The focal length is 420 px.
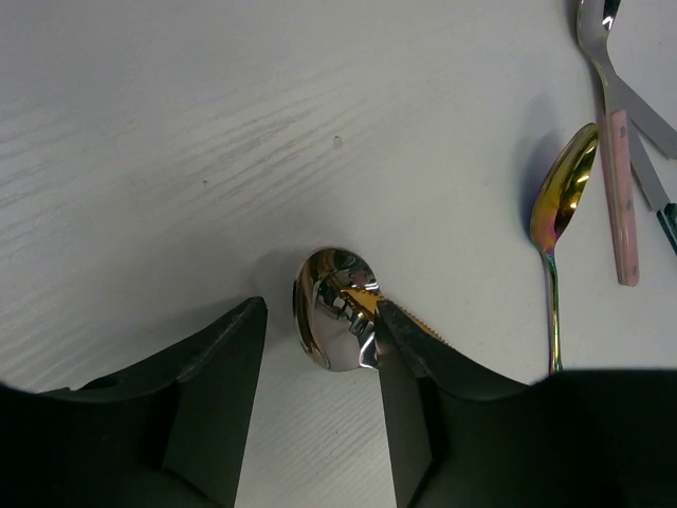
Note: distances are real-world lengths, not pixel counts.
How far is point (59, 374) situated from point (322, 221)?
0.10m

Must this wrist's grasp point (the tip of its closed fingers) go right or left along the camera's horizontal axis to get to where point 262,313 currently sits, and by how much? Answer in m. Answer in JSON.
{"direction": "left", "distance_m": 0.020}

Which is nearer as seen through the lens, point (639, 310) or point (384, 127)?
point (384, 127)

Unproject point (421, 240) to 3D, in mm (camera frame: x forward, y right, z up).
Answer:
(184, 39, 9)

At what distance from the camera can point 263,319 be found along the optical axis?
148 mm

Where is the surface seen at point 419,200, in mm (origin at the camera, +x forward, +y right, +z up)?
(181, 37, 26)

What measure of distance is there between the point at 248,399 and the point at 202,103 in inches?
3.73

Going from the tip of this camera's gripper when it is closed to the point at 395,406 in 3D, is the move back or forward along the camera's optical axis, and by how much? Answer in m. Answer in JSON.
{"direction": "back", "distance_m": 0.046}

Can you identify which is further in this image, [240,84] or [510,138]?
[510,138]

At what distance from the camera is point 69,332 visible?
12.1cm

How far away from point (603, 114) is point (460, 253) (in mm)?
136

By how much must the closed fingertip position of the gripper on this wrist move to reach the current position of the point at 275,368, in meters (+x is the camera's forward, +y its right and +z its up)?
(0.007, -0.017, -0.024)

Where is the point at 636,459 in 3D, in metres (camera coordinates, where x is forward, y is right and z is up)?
(0.030, 0.022, -0.015)

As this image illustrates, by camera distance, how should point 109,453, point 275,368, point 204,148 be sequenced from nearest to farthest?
point 109,453 → point 204,148 → point 275,368

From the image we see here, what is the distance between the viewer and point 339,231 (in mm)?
163

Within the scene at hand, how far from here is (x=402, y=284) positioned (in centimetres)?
18.2

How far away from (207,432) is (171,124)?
0.301 feet

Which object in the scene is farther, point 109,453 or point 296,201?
point 296,201

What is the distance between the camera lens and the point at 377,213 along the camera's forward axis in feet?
0.56

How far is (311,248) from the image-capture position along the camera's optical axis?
0.16 m

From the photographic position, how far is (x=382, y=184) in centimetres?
17.0

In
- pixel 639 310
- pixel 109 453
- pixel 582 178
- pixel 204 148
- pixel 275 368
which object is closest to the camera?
pixel 109 453

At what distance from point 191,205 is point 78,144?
35 millimetres

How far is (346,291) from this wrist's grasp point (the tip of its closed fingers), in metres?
0.01

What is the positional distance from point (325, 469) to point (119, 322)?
10.4cm

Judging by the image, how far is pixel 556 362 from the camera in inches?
9.75

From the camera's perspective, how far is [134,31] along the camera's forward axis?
12.0cm
